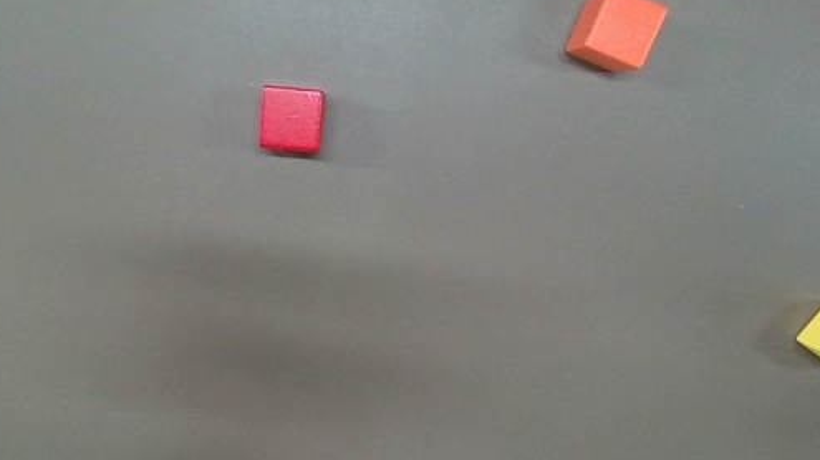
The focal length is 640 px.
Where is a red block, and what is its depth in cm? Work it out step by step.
Position in the image: (290, 119)
Edge pixels: (289, 153), (294, 86)
Apparent size = √((294 - 289)² + (153 - 86)²) = 67 px
Actual size ≈ 5.4 cm
Depth = focal length × actual size / apparent size = 640 × 5.4 / 67 = 51.6 cm
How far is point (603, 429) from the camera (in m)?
0.618
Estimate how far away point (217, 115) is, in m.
0.562
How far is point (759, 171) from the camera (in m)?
0.558
